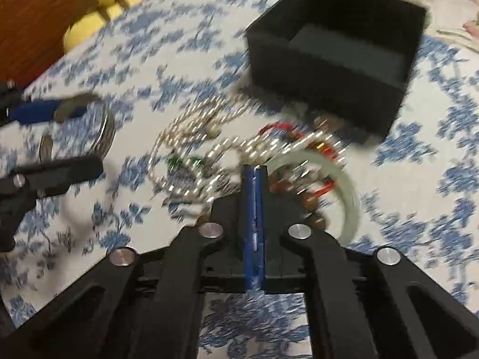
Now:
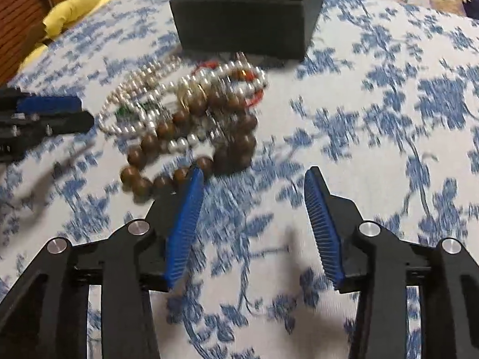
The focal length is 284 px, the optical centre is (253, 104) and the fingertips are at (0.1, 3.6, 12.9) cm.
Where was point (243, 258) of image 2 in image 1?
[281, 358]
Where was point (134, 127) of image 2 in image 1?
[187, 190]
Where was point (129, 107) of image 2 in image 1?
[184, 158]
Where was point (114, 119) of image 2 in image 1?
[165, 168]
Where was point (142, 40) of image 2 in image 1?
[205, 55]
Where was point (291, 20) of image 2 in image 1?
[386, 93]
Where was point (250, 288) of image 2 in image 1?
out of view
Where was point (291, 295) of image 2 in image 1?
out of view
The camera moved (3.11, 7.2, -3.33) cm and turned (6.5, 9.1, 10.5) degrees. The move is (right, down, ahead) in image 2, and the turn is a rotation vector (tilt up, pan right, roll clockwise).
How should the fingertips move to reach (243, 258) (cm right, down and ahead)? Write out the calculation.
Match in image 1: (281, 358)
Lens distortion: too large to triangulate
Depth by eye ≈ 13.0 cm
Right of the camera ≈ -0.5 cm
Down from the camera ≈ 7.9 cm
Offset = (right, down, depth) − fingertips = (-0.5, 7.9, 13.0) − (0.1, 3.6, 12.9) = (-0.6, 4.3, 0.1) cm
Would closing now pinch that exact spot? no
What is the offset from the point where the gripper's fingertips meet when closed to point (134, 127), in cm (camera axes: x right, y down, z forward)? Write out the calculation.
Match in image 1: (187, 190)
Lens distortion: small
Corrected for the turn = (187, 190) rotated by (-6.5, -9.1, -10.5) degrees = (155, 248)
Parallax in y = 248 − 127 = 121 px
Pixels from centre = 248 − 104 = 144 px
Depth = (focal length × move down − pixels from centre × move ahead) ÷ parallax = (284 × 7.2 − 144 × (-3.33)) ÷ 121 = (2044.8 − (-479.52)) ÷ 121 = 2524.32 ÷ 121 = 20.9 cm
Right of the camera ≈ -9.4 cm
Down from the camera ≈ 1.8 cm
Offset = (right, down, depth) − fingertips = (-9.4, 1.8, 20.9) − (0.1, 3.6, 12.9) = (-9.5, -1.8, 8.0) cm
Would closing now pinch that exact spot? no
